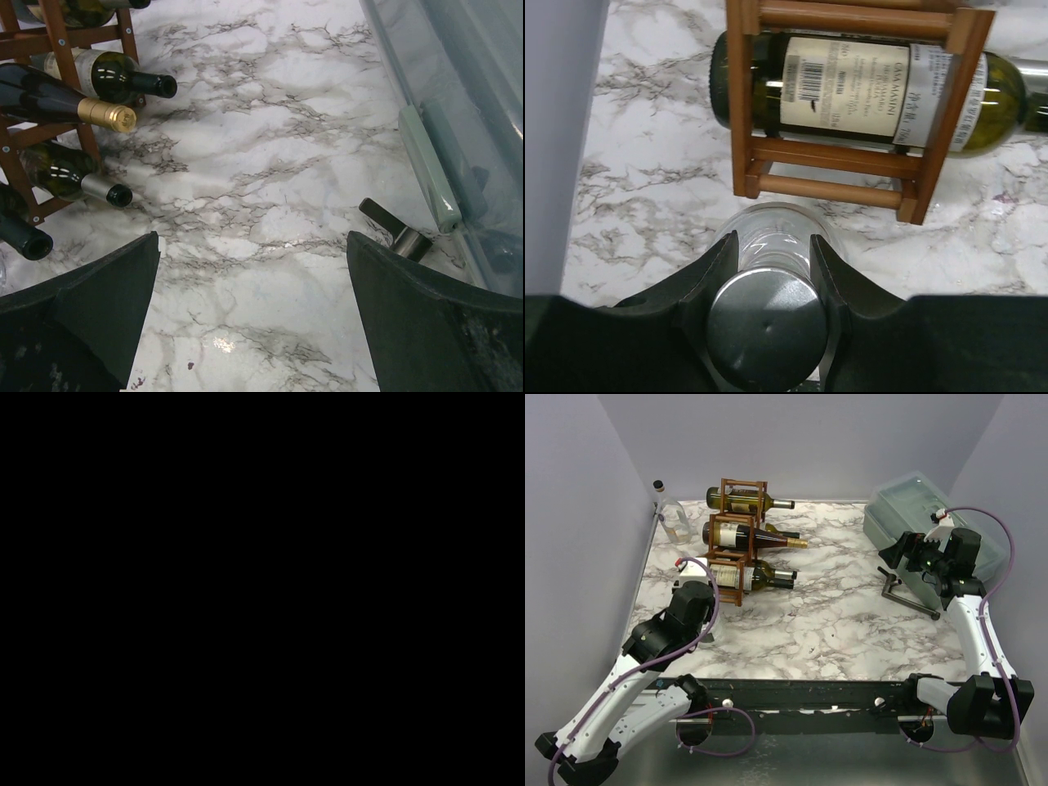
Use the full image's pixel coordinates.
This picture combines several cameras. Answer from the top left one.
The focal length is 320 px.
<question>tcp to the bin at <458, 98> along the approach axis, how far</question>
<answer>0.075 metres</answer>
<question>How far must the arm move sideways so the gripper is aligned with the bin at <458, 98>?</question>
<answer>right 0.115 metres</answer>
